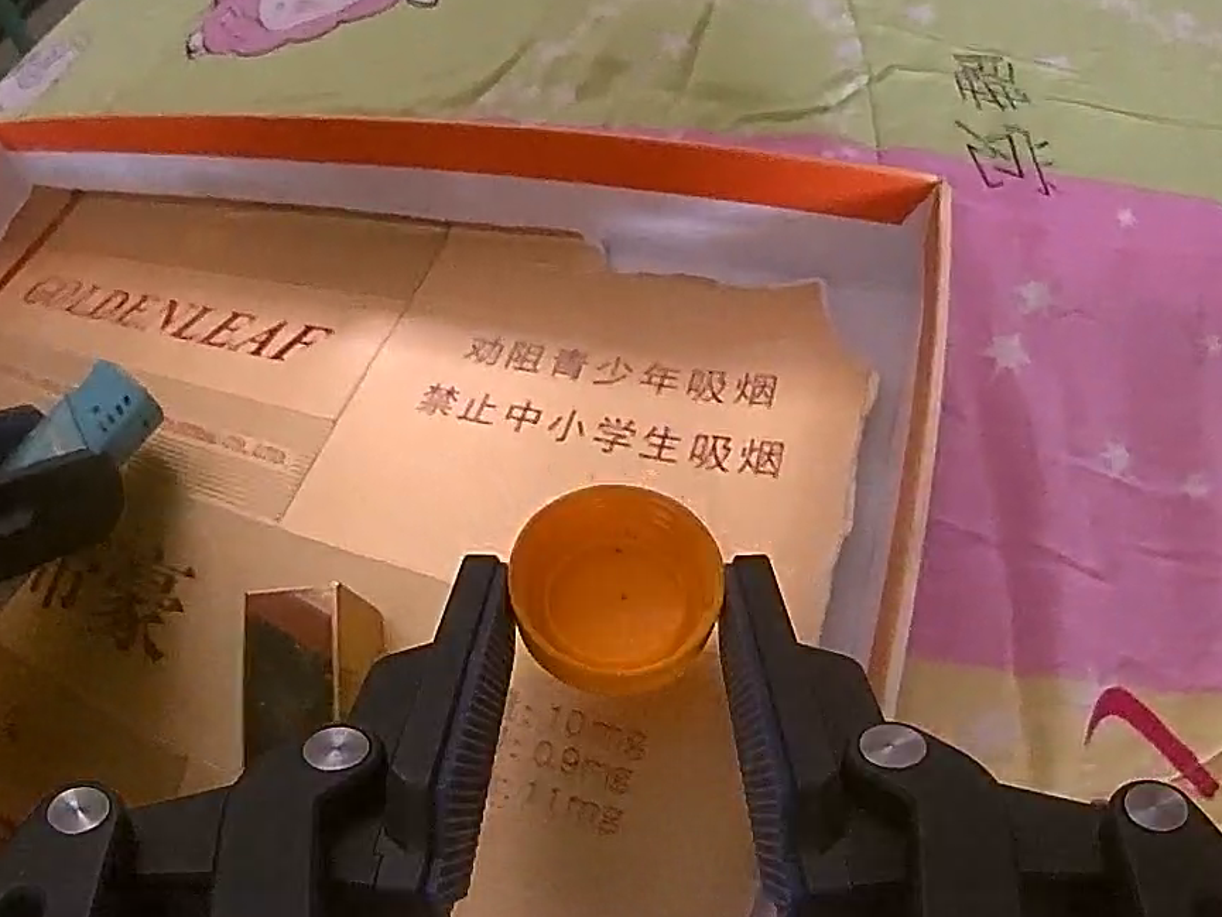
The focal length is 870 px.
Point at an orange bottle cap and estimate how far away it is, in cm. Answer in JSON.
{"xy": [619, 577], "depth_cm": 11.5}
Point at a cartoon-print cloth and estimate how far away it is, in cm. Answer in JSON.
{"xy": [1176, 571], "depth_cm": 13.8}
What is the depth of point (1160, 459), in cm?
15.2
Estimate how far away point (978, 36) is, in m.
0.240
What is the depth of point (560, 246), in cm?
19.8
